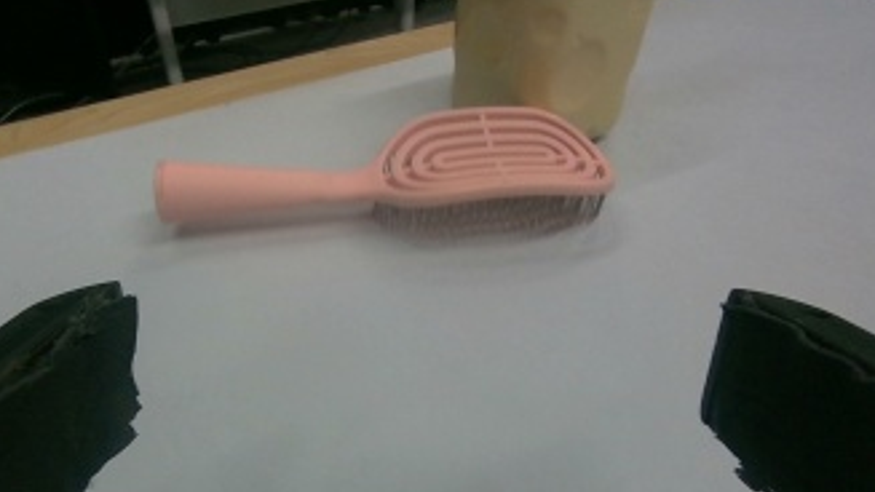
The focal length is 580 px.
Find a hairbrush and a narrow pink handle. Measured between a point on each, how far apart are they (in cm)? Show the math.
Hairbrush: at (480, 169), depth ≈ 27.4 cm
Narrow pink handle: at (207, 193), depth ≈ 27.7 cm
Gap in the image plane ≈ 13.0 cm
Depth gap = 27.7 − 27.4 = 0.3 cm
Total distance = √(gap in the image plane² + depth gap²) = √(13.0² + 0.3²) = 13.0 cm
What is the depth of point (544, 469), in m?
0.197
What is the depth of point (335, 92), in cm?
41.2
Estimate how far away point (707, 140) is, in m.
0.350
